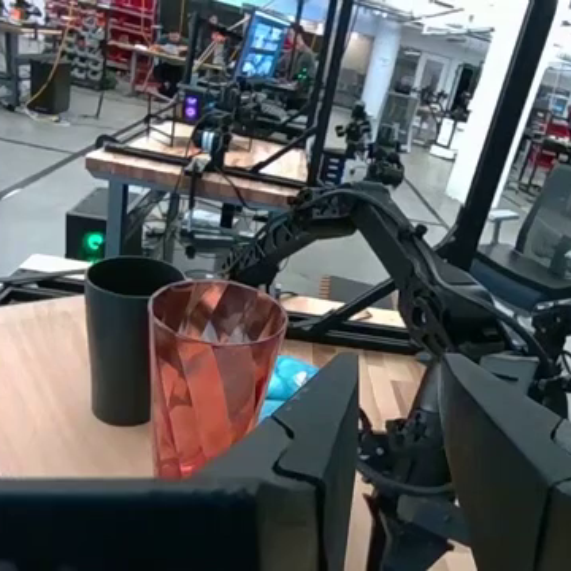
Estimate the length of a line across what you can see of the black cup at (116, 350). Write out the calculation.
Physical size ≈ 14.2 cm
Opposite edges: (100, 419), (139, 257)
Size in pixels = √((139 - 100)² + (419 - 257)²) = 167 px
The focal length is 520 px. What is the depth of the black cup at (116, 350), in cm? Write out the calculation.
Distance = focal length × physical size / size in pixels = 520 × 14.2 / 167 = 44.2 cm
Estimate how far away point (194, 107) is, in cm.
247.2
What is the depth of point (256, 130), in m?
2.704
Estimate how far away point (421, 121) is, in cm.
567.1
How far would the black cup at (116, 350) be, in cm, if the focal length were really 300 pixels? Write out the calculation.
Distance = focal length × physical size / size in pixels = 300 × 14.2 / 167 = 25.5 cm
